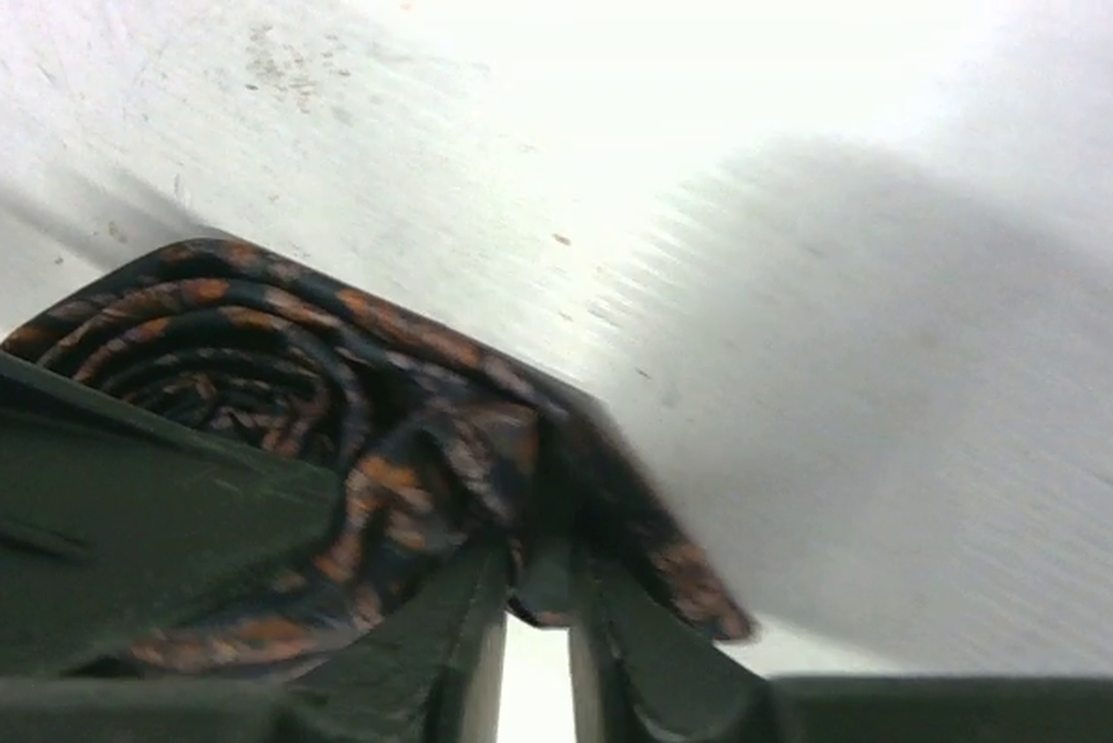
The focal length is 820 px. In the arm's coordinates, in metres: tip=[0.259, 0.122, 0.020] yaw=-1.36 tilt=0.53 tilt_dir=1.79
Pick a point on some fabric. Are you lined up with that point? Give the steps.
Fabric: pixel (217, 335)
Spot straight below the gripper: (534, 547)
Gap right in the picture ≈ -0.056 m
Gap up in the picture ≈ 0.034 m
Picture right, in the arm's axes = (cos(yaw), sin(yaw)) = (cos(-1.36), sin(-1.36)) = (0.209, -0.978)
Picture up, in the arm's axes = (-sin(yaw), cos(yaw)) = (0.978, 0.209)
Move = gap right · picture right + gap up · picture up = -0.056 · (0.209, -0.978) + 0.034 · (0.978, 0.209) = (0.022, 0.062) m
Goal = tip + move = (0.259, 0.122) + (0.022, 0.062) = (0.281, 0.184) m
Length of the move = √(0.022² + 0.062²) = 0.066 m
Lined up (within 0.02 m)? 0.066 ≥ 0.02, so no
